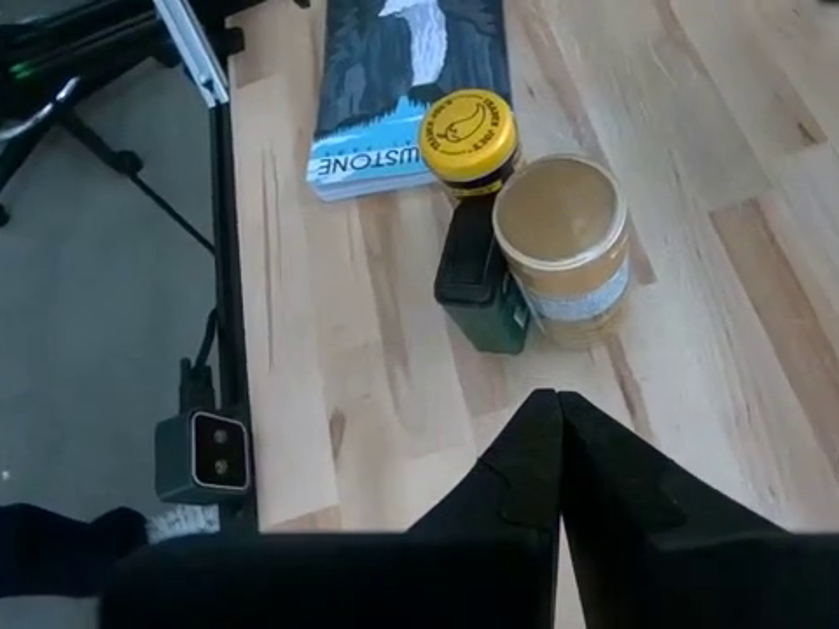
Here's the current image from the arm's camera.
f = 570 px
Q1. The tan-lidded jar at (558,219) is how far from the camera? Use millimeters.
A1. Depth: 247 mm.

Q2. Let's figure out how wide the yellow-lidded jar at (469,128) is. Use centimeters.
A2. roughly 4.7 cm

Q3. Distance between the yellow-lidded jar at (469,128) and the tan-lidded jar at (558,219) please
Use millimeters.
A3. About 71 mm, straight-line.

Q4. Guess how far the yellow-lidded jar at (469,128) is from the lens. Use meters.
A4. Somewhere near 0.277 m.

